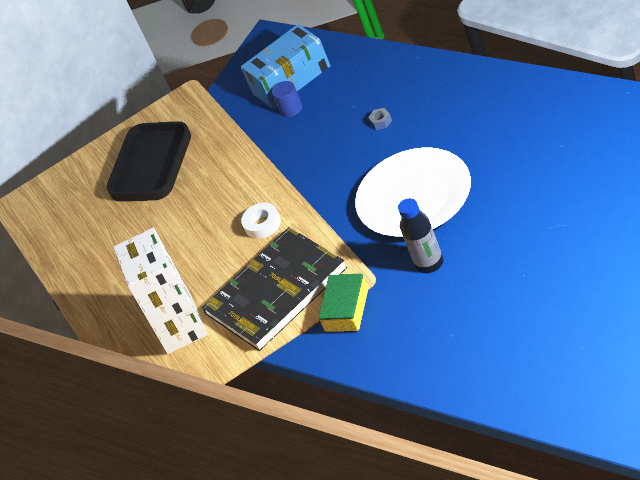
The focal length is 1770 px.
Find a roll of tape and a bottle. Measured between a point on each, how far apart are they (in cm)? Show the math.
Roll of tape: pixel (257, 214), depth ≈ 289.3 cm
Bottle: pixel (419, 237), depth ≈ 265.6 cm
Gap in the image plane ≈ 25.5 cm
Depth gap = 289.3 - 265.6 = 23.7 cm
Total distance = sqrt(gap in the image plane^2 + depth gap^2) = sqrt(25.5^2 + 23.7^2) = 34.8 cm
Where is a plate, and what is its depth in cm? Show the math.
Location: (414, 179)
Edge pixels: (355, 204), (470, 178)
Size in pixels = sqrt((470 - 355)^2 + (204 - 178)^2) = 118 px
Actual size ≈ 18.9 cm
Depth = focal length * actual size / size in pixels = 1770 * 18.9 / 118 = 283.5 cm
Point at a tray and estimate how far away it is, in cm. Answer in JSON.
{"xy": [149, 161], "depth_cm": 307.0}
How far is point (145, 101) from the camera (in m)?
3.560
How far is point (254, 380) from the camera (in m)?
3.788
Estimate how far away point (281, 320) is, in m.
2.716
